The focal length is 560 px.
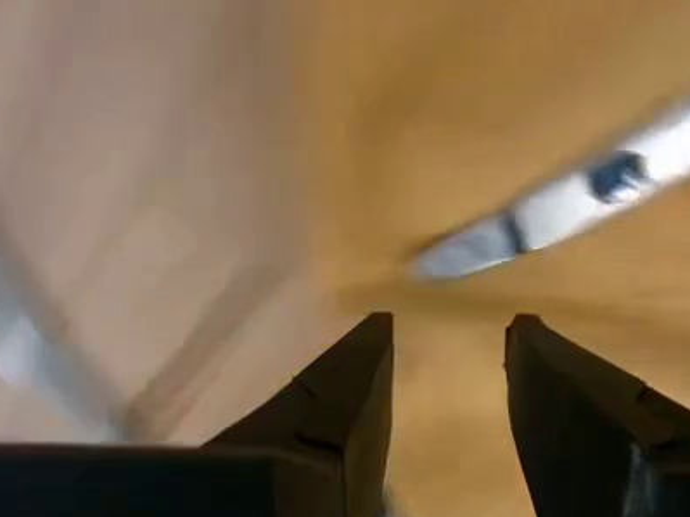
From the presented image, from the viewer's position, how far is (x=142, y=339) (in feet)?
0.606

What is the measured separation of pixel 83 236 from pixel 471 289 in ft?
0.366

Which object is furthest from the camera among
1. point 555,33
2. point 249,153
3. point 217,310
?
point 217,310

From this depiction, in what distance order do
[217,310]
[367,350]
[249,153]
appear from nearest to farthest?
[367,350] → [249,153] → [217,310]

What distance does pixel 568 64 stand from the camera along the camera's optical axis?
12.2 centimetres

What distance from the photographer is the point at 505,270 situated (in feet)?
0.511

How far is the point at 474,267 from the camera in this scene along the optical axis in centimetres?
15.4

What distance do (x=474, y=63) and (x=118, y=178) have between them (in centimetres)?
9.8

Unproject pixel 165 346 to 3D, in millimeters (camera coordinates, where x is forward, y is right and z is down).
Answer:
(186, -58, 28)

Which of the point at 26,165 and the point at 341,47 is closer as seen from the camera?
the point at 341,47

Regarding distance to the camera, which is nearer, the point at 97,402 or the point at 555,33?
the point at 555,33

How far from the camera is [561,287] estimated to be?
0.516 ft

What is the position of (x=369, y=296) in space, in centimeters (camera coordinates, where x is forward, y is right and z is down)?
(16.2, 0.7, 1.1)

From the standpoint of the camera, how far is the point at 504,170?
0.137m

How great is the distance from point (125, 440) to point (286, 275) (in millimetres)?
100

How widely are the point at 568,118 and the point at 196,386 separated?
0.144 meters

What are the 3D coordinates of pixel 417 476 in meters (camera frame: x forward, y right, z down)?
(0.183, 0.024, 0.071)

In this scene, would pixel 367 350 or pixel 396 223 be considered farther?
pixel 396 223

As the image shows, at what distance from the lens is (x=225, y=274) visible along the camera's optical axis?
168 millimetres

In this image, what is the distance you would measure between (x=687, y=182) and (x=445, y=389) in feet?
0.299

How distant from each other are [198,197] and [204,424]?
9.1 cm

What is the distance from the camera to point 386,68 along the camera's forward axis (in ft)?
0.412

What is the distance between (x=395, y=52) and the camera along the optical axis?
0.123 m
